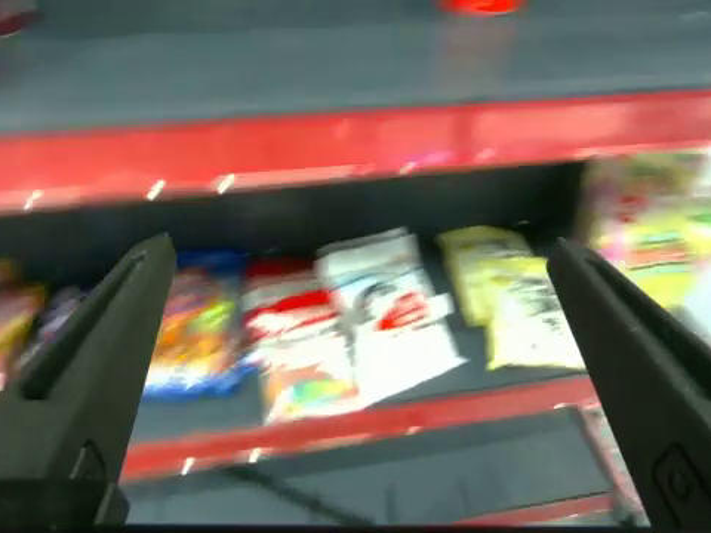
**Give me the range from the camera to pixel (273, 394). A rough figure will do.**
0.61m

**How far is pixel (680, 279) from where the picture was taken? A rough figure will do.**
0.68m

**Pixel (531, 456) and pixel (19, 461): which one is nearer to the camera?**
pixel (19, 461)

**Out of pixel (516, 367) and pixel (371, 150), which is closer in?**
pixel (371, 150)

**Work out how far pixel (19, 415) is from the camera's viewpoint. A rough figure will do.**
0.07m

**Pixel (273, 394) to pixel (19, 415), how far? A rough figure will do.**
0.56m

